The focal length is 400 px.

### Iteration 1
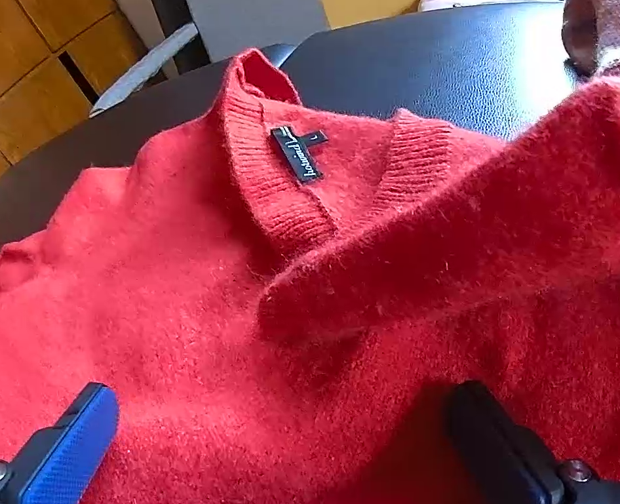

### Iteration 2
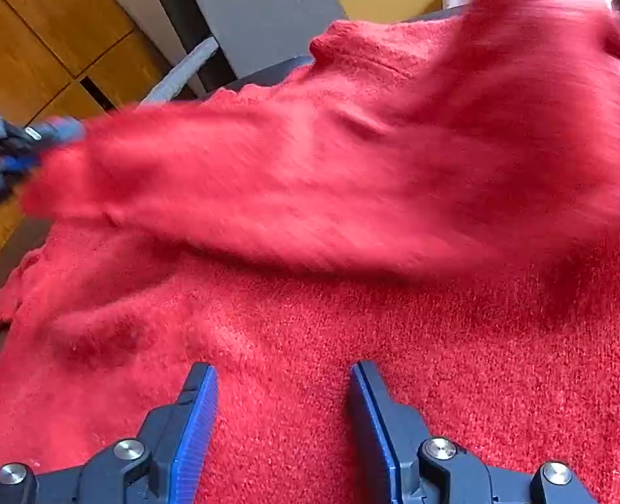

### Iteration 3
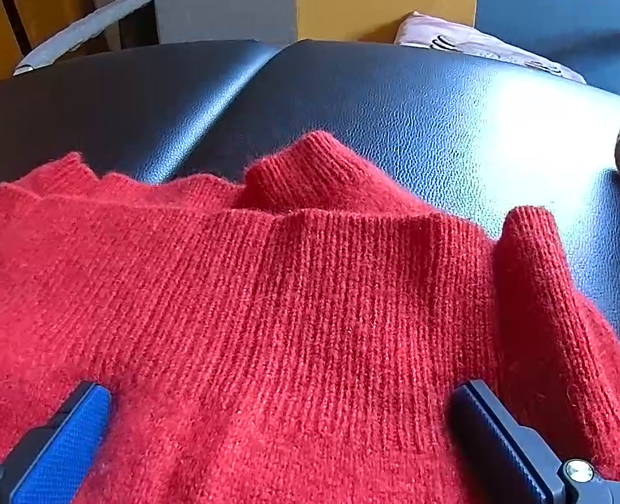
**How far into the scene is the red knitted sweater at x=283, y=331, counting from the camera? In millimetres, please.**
125 mm

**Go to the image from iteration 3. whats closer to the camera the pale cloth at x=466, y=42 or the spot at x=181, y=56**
the spot at x=181, y=56

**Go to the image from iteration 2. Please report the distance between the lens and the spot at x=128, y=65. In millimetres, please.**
1278 mm

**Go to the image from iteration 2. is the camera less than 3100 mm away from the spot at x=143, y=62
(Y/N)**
Y

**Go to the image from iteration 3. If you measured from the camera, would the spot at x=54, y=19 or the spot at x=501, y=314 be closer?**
the spot at x=501, y=314

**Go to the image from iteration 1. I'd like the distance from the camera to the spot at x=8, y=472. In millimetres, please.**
57 mm

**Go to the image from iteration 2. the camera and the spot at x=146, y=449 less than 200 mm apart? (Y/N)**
Y

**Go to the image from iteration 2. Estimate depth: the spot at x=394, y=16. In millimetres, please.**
822 mm

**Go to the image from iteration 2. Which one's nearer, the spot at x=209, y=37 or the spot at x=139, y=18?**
the spot at x=209, y=37

